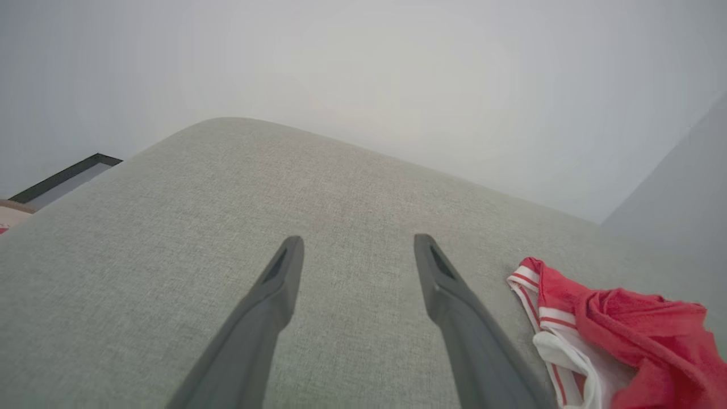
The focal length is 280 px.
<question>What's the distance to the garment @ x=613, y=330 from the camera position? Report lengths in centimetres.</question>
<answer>Approx. 18.5 centimeters</answer>
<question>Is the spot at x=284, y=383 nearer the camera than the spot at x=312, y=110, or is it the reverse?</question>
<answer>The spot at x=284, y=383</answer>
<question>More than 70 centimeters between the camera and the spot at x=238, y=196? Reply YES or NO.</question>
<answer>NO</answer>
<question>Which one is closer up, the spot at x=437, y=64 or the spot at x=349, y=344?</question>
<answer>The spot at x=349, y=344</answer>
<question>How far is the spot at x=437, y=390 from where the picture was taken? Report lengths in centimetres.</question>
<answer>Approx. 18.0 centimeters</answer>
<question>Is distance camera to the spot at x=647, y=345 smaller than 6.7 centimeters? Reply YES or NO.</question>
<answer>NO</answer>
